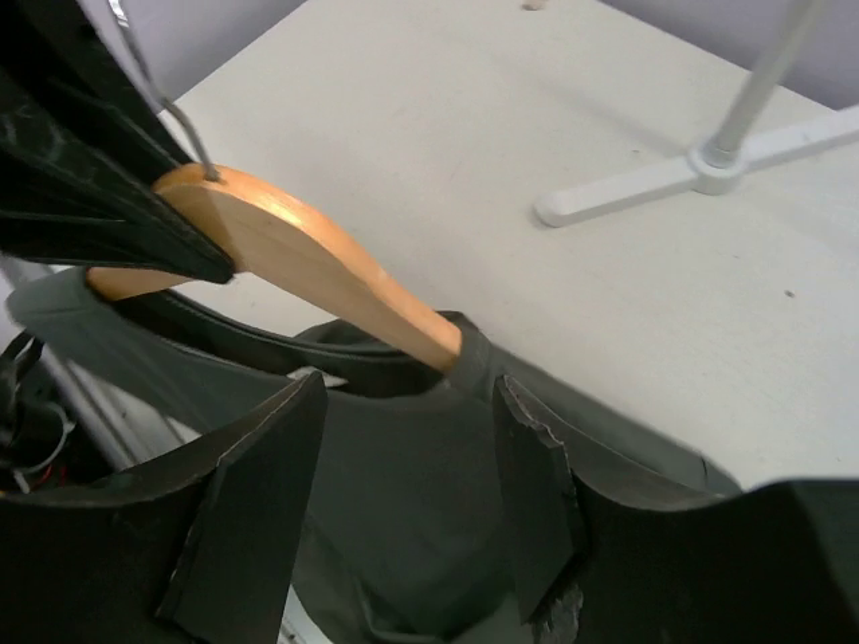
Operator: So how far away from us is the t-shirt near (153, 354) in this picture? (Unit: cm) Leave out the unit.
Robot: 26.8
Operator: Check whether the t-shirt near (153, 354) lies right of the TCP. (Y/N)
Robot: N
